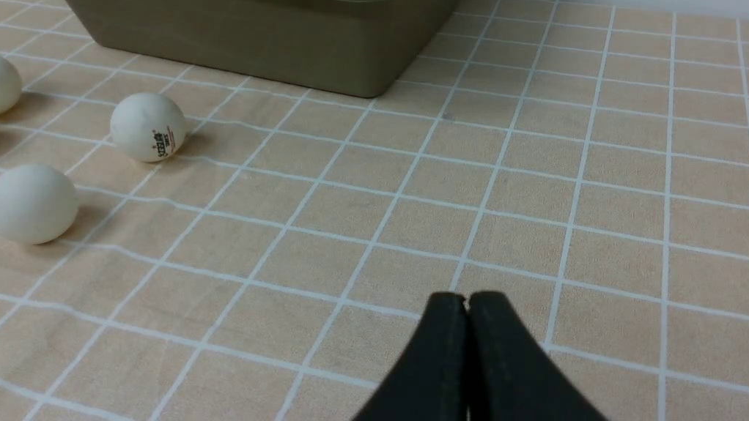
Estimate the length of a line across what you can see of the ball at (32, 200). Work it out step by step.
Real span ≈ 4.0 cm
Edges: (32, 163), (32, 244)
Span in the image = 244 − 163 = 81 px
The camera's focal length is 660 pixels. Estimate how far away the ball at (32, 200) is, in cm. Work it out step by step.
Distance from the camera = focal length × real span ÷ span in the image = 660 × 4.0 ÷ 81 = 32.6 cm
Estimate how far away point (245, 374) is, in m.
0.279
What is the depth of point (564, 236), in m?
0.341
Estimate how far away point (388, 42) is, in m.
0.416
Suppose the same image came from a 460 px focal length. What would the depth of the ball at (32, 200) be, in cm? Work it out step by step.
Distance from the camera = focal length × real span ÷ span in the image = 460 × 4.0 ÷ 81 = 22.7 cm
